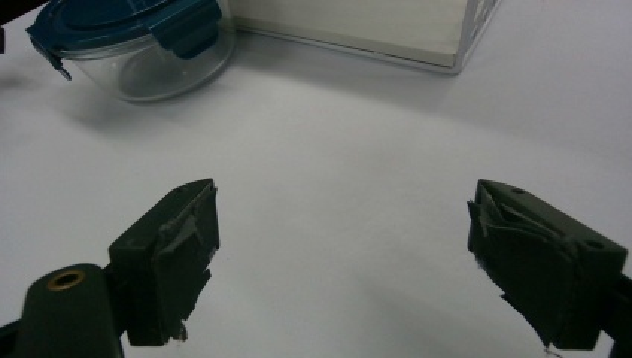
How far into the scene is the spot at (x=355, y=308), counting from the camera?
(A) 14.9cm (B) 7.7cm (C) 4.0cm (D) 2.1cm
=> (A) 14.9cm
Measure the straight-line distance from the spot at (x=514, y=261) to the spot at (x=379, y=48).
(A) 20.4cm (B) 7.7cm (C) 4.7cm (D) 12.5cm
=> (A) 20.4cm
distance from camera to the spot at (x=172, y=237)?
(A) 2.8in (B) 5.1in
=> (A) 2.8in
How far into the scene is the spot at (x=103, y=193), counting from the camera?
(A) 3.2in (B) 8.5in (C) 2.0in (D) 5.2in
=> (B) 8.5in
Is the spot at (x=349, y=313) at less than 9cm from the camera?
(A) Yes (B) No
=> (B) No
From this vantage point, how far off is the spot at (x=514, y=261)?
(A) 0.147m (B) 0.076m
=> (B) 0.076m
